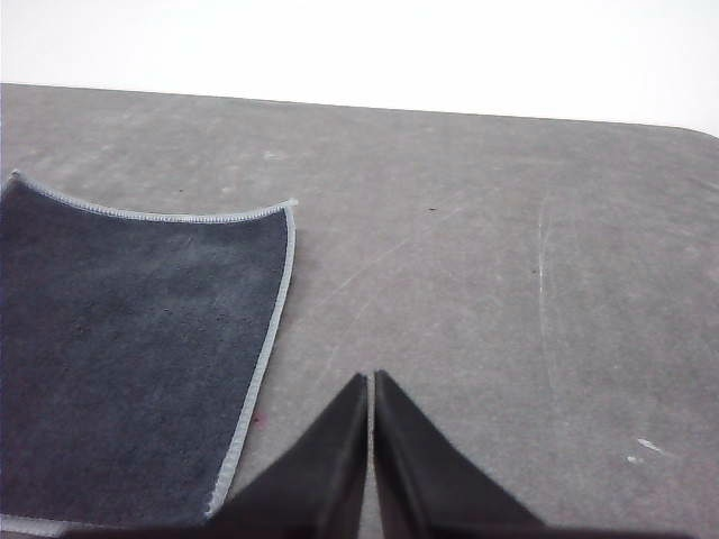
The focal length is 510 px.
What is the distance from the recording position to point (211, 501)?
0.218 meters

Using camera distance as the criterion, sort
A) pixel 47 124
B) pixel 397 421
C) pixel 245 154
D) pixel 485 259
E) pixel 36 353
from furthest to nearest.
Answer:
pixel 47 124 > pixel 245 154 > pixel 485 259 > pixel 36 353 > pixel 397 421

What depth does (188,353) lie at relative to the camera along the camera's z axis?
291mm

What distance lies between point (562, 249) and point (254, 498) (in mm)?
375

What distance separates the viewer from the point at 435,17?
0.630 m

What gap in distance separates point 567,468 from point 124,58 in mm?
726

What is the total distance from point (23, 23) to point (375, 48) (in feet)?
1.552

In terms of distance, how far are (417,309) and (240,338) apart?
113mm

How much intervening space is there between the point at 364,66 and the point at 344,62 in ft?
0.089

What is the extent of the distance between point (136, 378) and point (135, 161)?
312 millimetres

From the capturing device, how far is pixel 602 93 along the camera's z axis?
2.175ft

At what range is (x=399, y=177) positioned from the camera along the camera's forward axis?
0.506m

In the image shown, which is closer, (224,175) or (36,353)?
(36,353)

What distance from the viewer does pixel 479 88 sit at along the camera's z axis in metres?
0.673

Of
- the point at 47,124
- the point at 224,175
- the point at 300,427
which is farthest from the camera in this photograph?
the point at 47,124

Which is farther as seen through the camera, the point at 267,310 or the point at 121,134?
the point at 121,134

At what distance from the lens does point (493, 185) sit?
500 mm

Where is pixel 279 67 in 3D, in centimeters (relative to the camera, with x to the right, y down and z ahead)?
(-12.0, -26.7, 68.0)

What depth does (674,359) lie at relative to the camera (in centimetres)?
30.4

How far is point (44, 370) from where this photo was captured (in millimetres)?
274

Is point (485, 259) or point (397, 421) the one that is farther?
point (485, 259)

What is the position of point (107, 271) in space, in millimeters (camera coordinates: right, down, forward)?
(-181, 2, 353)

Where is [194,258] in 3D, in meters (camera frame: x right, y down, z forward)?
(-0.127, -0.007, 0.371)
